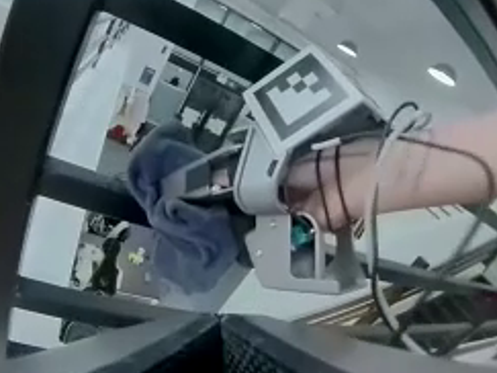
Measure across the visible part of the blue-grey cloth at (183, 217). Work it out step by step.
Real size ≈ 15.2 cm
Edge pixels: (157, 129), (206, 290)
Size in the image = √((206 − 157)² + (290 − 129)²) = 168 px
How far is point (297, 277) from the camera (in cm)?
18.3
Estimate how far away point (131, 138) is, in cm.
847.9
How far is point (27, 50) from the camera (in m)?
0.196
